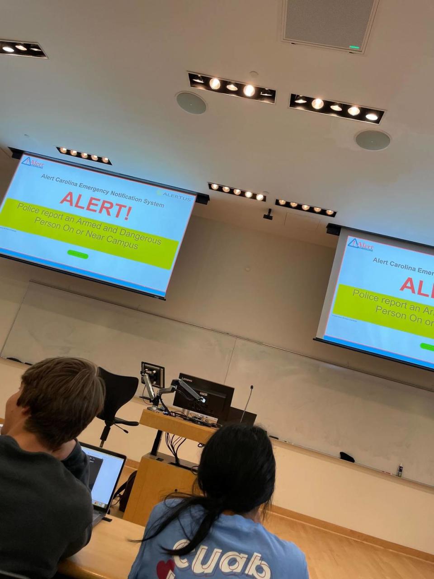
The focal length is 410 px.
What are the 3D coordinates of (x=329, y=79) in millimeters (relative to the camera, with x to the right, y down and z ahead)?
(813, -1516, 2932)

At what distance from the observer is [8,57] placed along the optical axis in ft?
11.9

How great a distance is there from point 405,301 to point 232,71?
9.94ft

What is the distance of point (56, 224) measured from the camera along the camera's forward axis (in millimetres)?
5051

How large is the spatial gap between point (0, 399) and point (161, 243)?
118 inches

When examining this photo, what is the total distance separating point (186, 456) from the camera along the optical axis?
16.5 ft

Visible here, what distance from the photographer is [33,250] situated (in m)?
5.02

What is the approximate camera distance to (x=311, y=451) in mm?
4996

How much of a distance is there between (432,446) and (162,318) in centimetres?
375

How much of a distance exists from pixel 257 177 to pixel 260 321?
1.97 m

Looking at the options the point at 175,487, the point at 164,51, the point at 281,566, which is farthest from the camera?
the point at 164,51

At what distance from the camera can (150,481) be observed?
8.55ft

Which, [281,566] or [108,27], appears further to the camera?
[108,27]

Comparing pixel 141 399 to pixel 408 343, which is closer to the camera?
pixel 408 343

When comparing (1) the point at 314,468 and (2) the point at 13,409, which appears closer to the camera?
(2) the point at 13,409

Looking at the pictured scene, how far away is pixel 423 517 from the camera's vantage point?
479 cm

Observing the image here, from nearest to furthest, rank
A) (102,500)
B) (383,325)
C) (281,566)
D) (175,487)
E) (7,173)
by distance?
(281,566)
(102,500)
(175,487)
(383,325)
(7,173)

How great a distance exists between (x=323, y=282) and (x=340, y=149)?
230 cm

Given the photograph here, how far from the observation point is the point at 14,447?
3.20ft

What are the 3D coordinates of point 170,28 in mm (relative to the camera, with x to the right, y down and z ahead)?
(-331, -1845, 2863)

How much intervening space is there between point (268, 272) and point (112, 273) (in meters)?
2.11

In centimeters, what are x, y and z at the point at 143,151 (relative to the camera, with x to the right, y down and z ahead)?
(-83, -155, 455)

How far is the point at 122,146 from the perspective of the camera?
458cm
